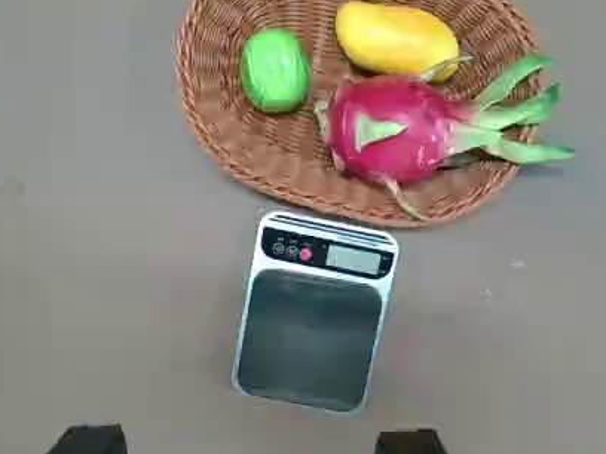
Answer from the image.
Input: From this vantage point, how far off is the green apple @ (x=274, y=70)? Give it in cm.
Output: 52.9
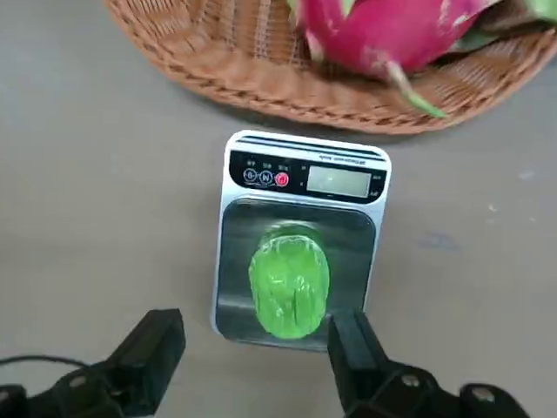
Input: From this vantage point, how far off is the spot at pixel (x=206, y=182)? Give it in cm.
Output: 32.4
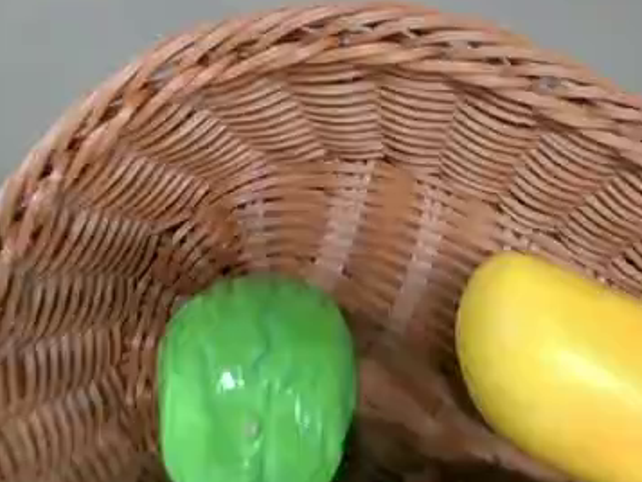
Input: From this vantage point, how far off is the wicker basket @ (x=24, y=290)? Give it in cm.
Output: 21.4
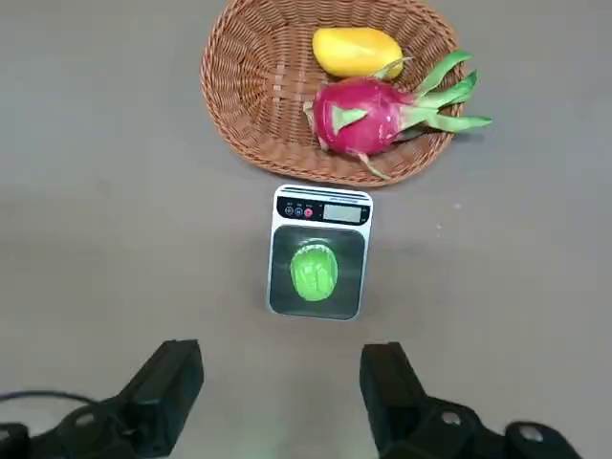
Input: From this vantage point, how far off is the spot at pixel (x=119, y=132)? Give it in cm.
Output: 56.8
